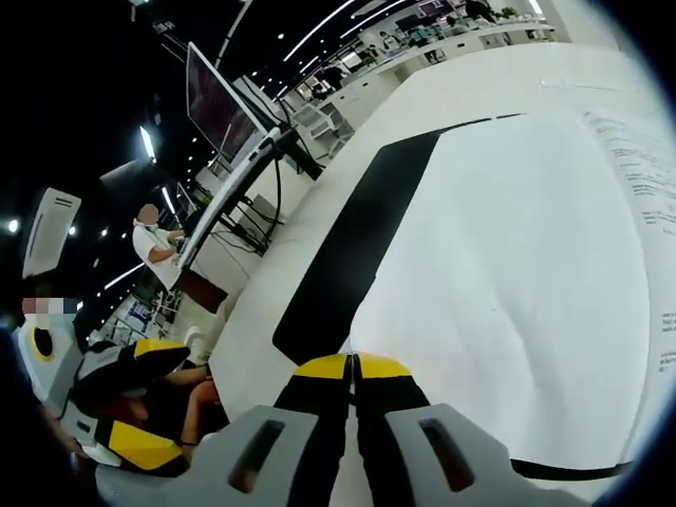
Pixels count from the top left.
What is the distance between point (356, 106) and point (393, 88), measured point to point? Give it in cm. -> Approximately 48.6 cm.
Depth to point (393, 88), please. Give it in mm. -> Approximately 1926 mm.
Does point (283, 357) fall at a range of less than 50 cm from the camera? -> Yes.
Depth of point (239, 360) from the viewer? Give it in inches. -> Approximately 9.4 in.
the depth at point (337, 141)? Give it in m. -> Approximately 2.765 m.
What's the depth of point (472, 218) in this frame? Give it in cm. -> Approximately 14.2 cm.
